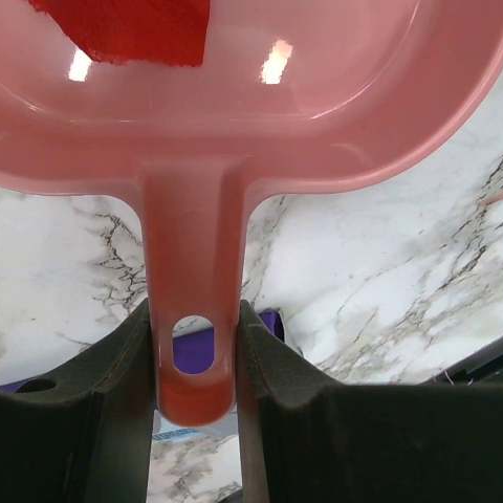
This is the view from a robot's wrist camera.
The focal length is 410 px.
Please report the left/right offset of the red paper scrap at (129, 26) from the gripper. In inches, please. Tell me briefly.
0.6 inches left, more or less.
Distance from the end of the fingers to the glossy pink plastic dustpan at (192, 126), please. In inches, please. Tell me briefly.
Around 2.5 inches, I'd say.
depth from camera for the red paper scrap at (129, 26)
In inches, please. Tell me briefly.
Maybe 4.1 inches.
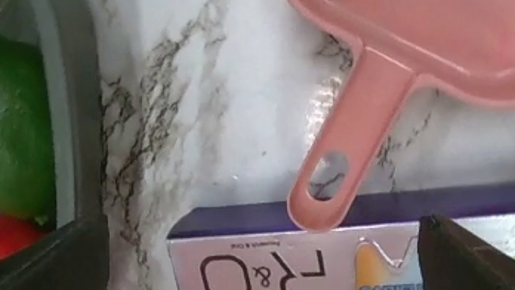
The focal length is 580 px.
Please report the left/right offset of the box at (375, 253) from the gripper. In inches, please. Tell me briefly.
1.7 inches right, more or less.
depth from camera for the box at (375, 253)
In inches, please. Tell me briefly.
Maybe 10.1 inches.
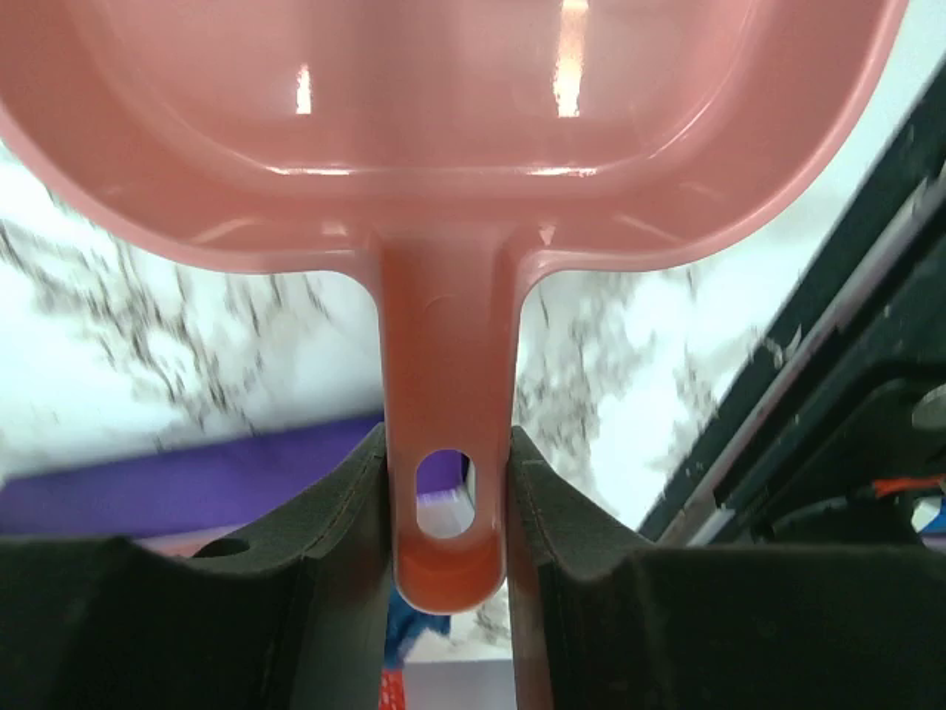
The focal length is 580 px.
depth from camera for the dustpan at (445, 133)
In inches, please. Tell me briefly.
Maybe 4.9 inches.
